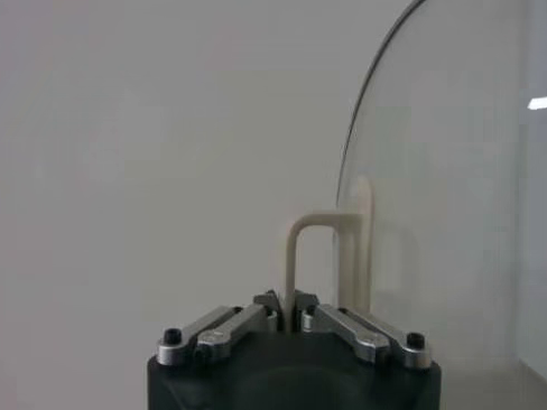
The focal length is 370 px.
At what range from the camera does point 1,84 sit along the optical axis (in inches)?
22.75

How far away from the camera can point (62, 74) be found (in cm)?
56.6

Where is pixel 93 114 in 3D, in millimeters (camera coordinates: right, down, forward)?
(-275, -138, 558)

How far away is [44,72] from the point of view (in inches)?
22.40

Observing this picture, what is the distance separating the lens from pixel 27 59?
1.878ft

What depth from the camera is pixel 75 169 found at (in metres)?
0.56

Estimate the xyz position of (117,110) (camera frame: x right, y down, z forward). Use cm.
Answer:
(-23.6, -14.3, 55.3)

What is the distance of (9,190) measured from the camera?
57.6 cm

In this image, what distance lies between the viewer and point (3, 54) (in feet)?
1.90

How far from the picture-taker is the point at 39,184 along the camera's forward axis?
570 millimetres

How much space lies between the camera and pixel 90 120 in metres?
0.56
